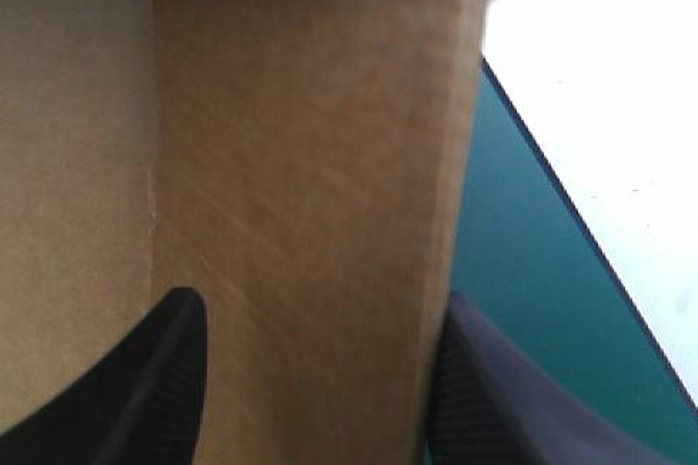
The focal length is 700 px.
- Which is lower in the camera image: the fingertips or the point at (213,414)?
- the point at (213,414)
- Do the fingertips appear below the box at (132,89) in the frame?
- yes
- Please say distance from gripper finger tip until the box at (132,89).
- 9.9 cm
